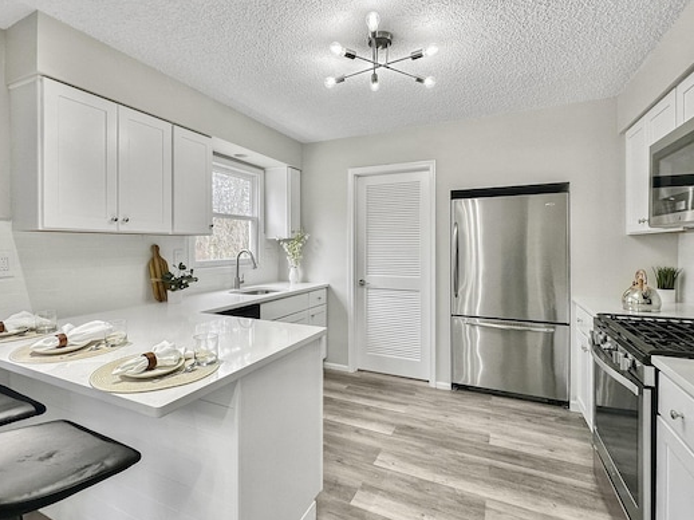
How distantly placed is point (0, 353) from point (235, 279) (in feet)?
7.37

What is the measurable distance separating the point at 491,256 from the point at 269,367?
2493 millimetres

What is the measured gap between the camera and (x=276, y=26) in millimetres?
1983

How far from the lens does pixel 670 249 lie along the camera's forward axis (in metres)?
2.84

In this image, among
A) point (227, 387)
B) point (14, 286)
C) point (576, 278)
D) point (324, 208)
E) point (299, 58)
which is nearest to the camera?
point (227, 387)

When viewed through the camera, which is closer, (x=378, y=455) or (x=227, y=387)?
(x=227, y=387)

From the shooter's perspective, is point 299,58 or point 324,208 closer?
point 299,58

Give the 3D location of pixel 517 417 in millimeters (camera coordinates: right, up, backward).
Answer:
(1304, -1215, -2921)

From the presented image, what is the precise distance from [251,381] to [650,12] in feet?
8.29

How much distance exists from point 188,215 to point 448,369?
265 cm

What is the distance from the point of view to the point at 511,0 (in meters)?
1.82

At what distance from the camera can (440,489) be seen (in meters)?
2.02

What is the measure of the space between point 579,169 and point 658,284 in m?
1.04

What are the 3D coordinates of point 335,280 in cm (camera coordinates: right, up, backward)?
(-13, -23, -403)

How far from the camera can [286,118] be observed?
133 inches

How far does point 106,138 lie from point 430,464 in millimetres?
2695

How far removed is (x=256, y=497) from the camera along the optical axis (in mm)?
1296

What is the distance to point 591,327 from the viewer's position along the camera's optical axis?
8.16 feet

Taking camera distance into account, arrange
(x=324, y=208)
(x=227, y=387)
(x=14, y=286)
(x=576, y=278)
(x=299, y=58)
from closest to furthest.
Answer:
(x=227, y=387) → (x=14, y=286) → (x=299, y=58) → (x=576, y=278) → (x=324, y=208)

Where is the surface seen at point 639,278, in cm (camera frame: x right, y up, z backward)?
(188, -12, -251)

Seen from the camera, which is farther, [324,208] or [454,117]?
[324,208]

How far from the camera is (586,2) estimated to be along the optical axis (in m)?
1.84

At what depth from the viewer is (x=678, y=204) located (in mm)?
1635
